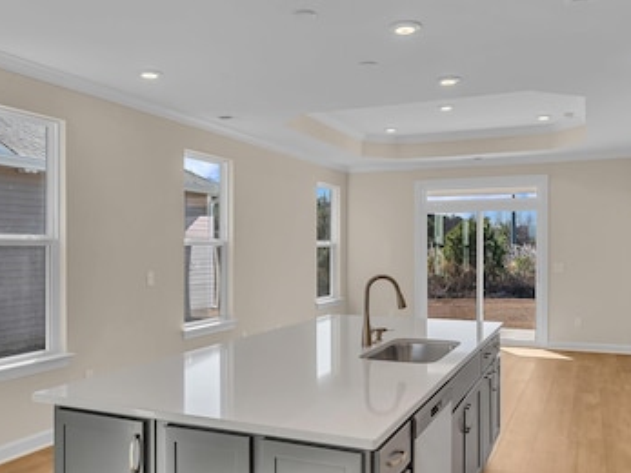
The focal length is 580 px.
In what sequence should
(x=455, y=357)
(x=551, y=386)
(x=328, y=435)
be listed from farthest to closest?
(x=551, y=386), (x=455, y=357), (x=328, y=435)

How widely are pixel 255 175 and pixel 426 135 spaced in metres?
2.54

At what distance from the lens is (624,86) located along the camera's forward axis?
14.8ft

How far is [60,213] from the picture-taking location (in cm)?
428

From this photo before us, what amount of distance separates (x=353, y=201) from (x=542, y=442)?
5.56m

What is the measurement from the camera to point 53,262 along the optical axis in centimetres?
425

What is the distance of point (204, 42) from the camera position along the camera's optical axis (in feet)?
12.0

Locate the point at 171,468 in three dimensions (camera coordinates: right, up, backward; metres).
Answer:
(-0.47, -0.75, -1.88)

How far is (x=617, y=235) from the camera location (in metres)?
7.57

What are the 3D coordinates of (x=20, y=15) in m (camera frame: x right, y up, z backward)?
(-1.58, 1.18, -3.20)

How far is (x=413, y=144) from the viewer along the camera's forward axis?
8132mm

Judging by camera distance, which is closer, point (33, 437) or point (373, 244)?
point (33, 437)

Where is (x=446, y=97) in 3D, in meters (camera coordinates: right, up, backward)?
(1.10, 1.16, -4.92)

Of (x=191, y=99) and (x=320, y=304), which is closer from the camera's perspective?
(x=191, y=99)

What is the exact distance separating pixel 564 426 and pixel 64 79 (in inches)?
180

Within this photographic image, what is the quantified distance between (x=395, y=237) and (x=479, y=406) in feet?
19.1

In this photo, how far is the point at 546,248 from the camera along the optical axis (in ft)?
26.1

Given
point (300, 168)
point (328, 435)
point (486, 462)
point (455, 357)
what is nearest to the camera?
point (328, 435)

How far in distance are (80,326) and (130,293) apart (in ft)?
1.84

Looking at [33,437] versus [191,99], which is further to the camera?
[191,99]

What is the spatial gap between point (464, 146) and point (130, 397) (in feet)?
21.5

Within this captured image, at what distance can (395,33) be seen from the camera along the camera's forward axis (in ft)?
11.4

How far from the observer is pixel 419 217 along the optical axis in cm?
881
